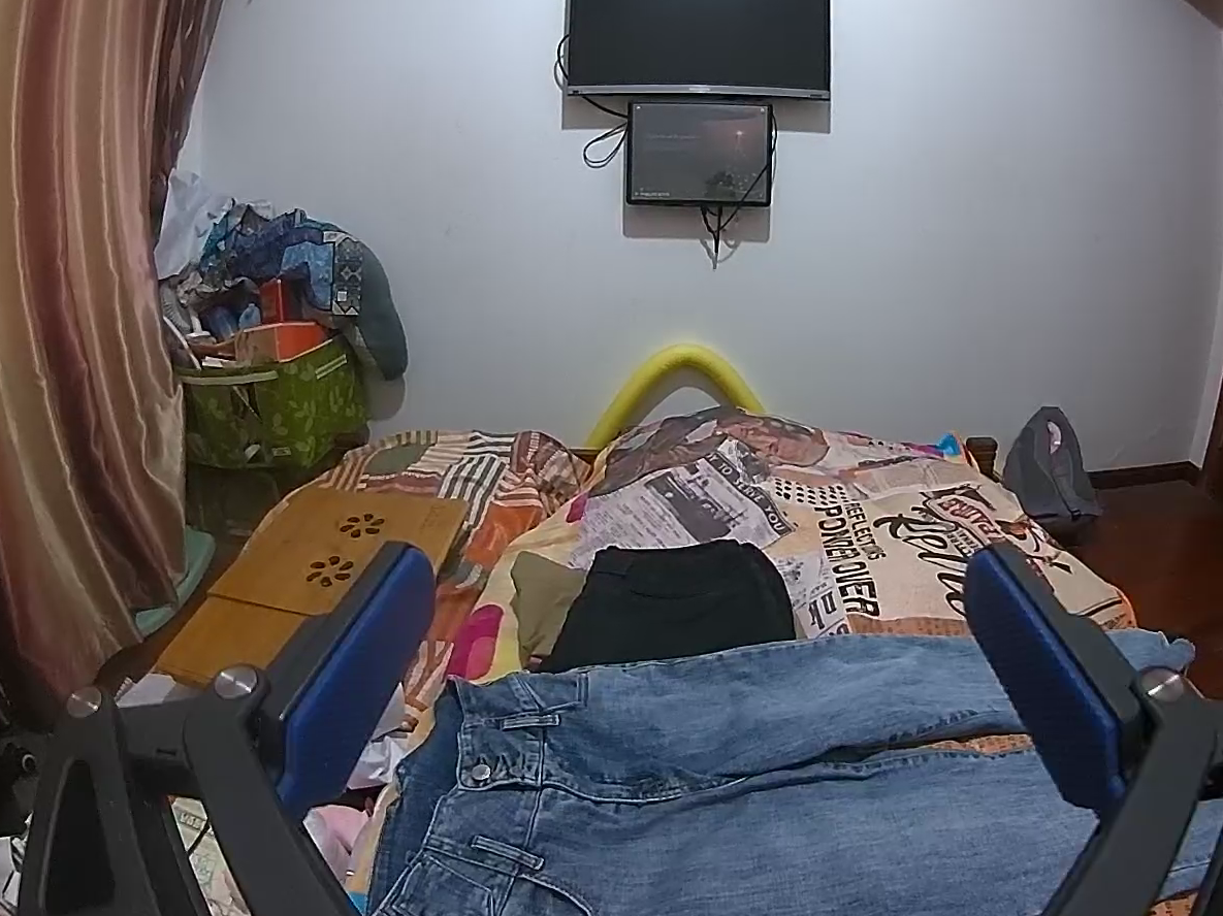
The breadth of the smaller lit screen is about thirty-nine centimetres.
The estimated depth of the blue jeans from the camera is thirty-seven centimetres.
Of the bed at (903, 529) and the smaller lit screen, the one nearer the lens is the bed.
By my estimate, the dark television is one hundred fifty-eight centimetres from the camera.
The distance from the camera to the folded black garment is sixty-six centimetres.
